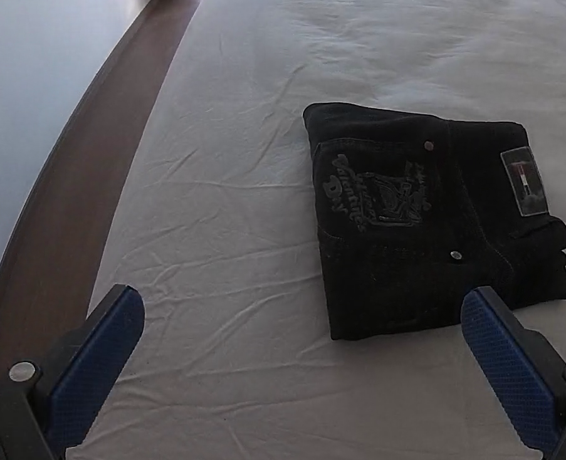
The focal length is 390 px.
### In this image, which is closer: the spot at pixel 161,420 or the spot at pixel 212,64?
the spot at pixel 161,420

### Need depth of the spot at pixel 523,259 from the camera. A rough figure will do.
236 mm

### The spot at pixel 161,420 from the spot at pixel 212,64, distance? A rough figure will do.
372 mm

